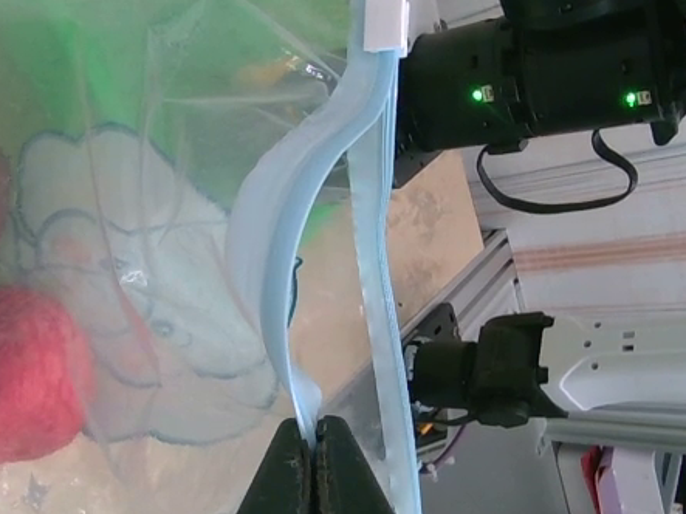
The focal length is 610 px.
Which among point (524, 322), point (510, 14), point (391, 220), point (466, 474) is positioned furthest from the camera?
point (466, 474)

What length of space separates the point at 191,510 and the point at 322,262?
0.708ft

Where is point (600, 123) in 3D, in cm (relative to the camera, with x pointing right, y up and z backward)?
(10.7, 5.6, -25.7)

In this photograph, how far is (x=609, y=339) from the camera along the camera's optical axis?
479mm

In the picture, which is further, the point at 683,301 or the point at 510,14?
the point at 683,301

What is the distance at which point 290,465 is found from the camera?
0.256 feet

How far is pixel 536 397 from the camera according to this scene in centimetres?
49.7

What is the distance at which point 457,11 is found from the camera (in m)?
0.761

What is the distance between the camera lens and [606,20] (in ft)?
0.756

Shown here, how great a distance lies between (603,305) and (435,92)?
62.3 cm

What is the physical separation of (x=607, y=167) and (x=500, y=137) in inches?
20.63

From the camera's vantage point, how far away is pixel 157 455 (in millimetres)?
367

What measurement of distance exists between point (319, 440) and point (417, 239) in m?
0.562

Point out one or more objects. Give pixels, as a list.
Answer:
- zipper [380,71]

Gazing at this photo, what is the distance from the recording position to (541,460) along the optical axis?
2.804 feet

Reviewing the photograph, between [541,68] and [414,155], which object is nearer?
[541,68]

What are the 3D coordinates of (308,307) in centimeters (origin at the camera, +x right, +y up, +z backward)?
(-2.8, -4.0, -48.8)

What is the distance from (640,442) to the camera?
812 mm
